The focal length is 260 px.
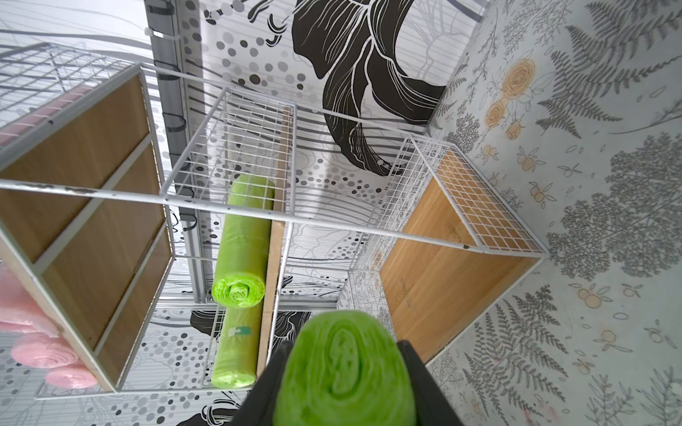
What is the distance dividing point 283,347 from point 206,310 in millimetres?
832

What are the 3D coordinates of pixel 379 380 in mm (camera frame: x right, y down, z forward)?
(11, 44, 74)

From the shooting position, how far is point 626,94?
196 millimetres

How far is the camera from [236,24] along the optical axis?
361 millimetres

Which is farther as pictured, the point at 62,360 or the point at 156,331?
the point at 156,331

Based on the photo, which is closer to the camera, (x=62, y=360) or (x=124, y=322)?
(x=62, y=360)

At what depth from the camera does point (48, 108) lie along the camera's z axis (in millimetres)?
182

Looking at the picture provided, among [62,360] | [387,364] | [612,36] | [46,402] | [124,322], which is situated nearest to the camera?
[387,364]

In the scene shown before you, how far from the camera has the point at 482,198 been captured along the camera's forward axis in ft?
0.969

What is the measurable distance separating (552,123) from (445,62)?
22.7 cm

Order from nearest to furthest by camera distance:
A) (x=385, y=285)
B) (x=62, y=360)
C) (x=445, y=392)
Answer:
(x=62, y=360) → (x=445, y=392) → (x=385, y=285)

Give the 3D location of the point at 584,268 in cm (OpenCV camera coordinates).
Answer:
(20.5, 4.3, 21.2)

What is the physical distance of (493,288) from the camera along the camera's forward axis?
281 millimetres

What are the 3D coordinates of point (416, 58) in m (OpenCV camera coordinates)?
(0.122, -0.233, 0.409)

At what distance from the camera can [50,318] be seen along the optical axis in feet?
0.676

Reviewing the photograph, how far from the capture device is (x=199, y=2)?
340 mm

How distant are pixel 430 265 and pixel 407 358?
12.84 inches

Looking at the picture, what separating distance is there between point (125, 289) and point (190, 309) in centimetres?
55.1

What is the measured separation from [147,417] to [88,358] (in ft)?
1.690

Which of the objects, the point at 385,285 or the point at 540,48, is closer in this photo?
the point at 540,48

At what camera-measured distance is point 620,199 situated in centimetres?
19.5

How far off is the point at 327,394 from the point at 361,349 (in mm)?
15

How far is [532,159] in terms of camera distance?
10.36 inches
